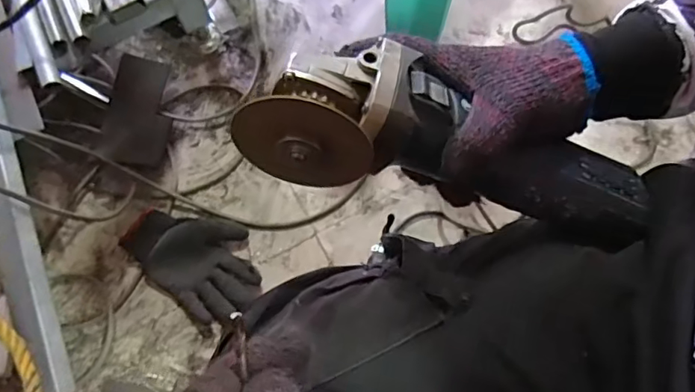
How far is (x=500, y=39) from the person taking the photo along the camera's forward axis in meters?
0.94

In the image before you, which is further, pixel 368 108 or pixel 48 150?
pixel 48 150

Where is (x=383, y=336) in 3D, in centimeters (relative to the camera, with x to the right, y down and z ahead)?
(2.2, 8.6, 32.2)

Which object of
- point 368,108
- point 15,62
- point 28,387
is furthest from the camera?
point 15,62

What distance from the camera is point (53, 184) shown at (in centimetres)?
85.6

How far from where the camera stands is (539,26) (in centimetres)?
90.9

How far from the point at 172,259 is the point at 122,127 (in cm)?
23.5

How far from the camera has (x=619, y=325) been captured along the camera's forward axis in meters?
0.33

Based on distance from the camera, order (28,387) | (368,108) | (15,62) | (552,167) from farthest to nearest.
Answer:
(15,62) → (552,167) → (368,108) → (28,387)

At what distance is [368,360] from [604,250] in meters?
0.19

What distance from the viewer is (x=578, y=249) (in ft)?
1.20

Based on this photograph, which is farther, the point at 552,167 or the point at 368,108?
the point at 552,167

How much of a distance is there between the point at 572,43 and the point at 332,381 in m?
0.26

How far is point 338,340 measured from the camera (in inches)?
12.55

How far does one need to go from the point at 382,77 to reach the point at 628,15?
18.1cm

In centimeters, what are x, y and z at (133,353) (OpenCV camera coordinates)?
(-30.8, 22.6, 75.3)

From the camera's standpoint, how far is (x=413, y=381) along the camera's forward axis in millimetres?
311

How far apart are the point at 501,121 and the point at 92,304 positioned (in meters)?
0.70

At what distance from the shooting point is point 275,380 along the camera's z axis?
0.21 metres

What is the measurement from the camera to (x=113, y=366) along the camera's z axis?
0.75 metres

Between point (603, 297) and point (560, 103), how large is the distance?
0.12m

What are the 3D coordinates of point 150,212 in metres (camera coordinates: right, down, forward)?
(-0.314, 0.026, 0.836)

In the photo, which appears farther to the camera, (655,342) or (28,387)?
(655,342)
